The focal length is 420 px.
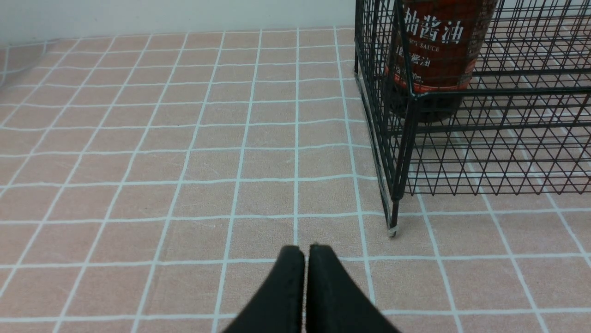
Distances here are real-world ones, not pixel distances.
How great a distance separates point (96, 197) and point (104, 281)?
0.09 meters

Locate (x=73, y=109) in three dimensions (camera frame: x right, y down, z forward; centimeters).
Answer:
(-23.2, -6.4, 43.3)

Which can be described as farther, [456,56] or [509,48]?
[509,48]

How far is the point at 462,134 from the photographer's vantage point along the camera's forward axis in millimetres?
374

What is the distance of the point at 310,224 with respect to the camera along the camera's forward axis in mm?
307

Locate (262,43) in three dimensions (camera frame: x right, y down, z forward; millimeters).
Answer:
(-44, -164, 533)

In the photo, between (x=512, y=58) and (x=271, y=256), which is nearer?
(x=271, y=256)

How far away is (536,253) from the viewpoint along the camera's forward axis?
0.28m

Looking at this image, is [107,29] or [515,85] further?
[107,29]

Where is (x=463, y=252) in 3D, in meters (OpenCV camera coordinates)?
(0.113, 0.055, 0.285)

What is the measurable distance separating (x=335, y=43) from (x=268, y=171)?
0.25 meters

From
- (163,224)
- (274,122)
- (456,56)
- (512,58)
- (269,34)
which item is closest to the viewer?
(456,56)

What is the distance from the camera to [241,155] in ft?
1.21

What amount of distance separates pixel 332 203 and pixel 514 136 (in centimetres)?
18.0

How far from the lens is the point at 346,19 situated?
1.816ft

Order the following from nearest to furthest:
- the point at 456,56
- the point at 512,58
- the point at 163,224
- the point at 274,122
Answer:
the point at 456,56, the point at 163,224, the point at 274,122, the point at 512,58

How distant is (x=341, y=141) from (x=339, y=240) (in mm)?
113

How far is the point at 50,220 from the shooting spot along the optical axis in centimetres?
31.9

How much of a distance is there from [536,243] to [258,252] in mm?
192

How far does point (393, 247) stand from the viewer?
0.29 metres

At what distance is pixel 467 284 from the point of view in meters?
0.27

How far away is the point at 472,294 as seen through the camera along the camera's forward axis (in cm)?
26.2
